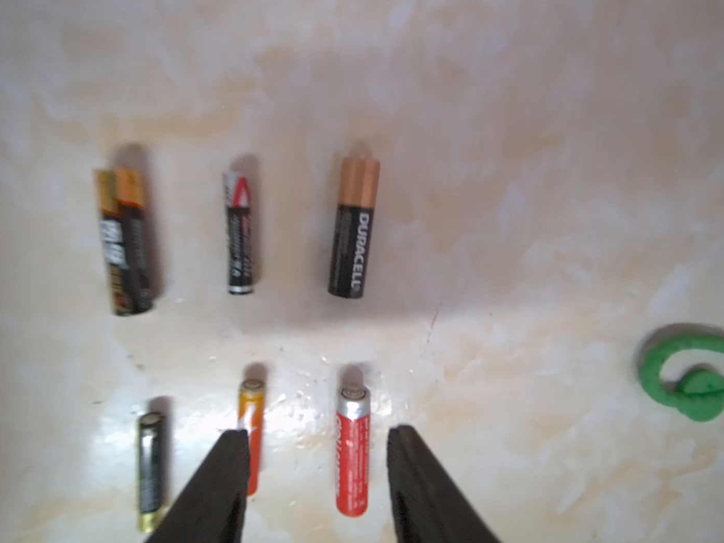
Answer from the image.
In a straight line, how far is the orange-red battery near (254, 389) from the fingertips (m)? Reply in plain English. -> Approximately 0.051 meters.
How far would the fingers have to move in a straight line to touch the black-and-copper battery near (360, 169) (m)? Reply in plain English. -> The fingertips are 0.089 meters from the black-and-copper battery near (360, 169).
Do you know how far the fingertips are from the red battery near (354, 395) (m)? Reply in plain English. -> Distance is 0.051 meters.
